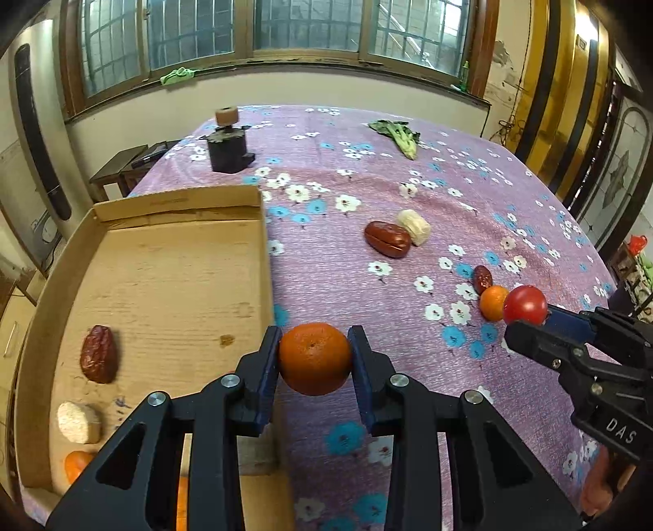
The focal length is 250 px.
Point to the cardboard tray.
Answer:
(263, 262)

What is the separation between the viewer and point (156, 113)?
1.037 metres

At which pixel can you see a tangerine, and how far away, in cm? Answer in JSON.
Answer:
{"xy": [315, 358], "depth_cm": 9.8}

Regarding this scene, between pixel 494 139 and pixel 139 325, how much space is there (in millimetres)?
1806

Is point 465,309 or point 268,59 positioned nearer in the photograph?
point 465,309

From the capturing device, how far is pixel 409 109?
108.7cm

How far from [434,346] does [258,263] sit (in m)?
0.161

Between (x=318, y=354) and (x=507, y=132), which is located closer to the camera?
(x=318, y=354)

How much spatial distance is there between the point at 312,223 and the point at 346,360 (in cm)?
17.9

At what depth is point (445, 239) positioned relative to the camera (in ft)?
0.835

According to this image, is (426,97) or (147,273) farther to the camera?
(426,97)

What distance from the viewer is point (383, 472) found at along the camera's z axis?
0.112m

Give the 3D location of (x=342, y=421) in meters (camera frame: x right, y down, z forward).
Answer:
(0.018, 0.096, 0.136)

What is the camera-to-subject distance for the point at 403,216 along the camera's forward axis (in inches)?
9.46

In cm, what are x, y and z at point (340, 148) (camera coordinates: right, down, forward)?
(4.5, -20.6, 39.8)

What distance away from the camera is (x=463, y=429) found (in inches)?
2.12

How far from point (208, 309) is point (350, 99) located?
1.292 meters

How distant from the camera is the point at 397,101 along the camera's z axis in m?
1.062

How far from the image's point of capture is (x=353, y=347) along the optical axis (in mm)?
104
